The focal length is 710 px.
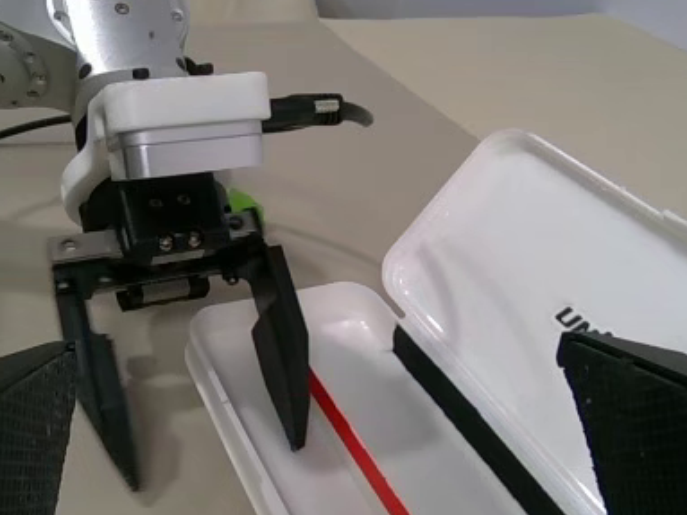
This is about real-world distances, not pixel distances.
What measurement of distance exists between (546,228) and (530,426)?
0.08 meters

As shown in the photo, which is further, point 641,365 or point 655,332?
point 655,332

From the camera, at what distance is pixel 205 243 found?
258 millimetres

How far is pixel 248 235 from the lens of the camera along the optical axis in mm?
274

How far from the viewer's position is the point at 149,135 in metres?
0.22

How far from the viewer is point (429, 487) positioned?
25.7 cm

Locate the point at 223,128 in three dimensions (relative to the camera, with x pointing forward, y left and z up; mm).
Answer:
(225, 39, 41)

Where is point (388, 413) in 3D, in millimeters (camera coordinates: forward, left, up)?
(287, -18, -63)

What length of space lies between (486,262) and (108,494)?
18.2 centimetres

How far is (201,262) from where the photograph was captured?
0.925 feet

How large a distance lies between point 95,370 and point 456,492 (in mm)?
138

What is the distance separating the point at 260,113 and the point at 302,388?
0.335 feet

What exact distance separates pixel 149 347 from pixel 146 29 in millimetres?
133

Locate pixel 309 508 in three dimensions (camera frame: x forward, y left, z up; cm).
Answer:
(24.3, 1.2, -8.8)

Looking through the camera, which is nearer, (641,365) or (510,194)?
(641,365)

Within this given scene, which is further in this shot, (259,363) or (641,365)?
(259,363)

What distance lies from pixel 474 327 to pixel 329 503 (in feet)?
0.33

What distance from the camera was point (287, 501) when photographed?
9.66 inches

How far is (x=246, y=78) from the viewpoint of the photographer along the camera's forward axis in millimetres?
228

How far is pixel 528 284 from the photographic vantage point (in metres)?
0.30

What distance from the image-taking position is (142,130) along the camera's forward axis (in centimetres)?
21.4
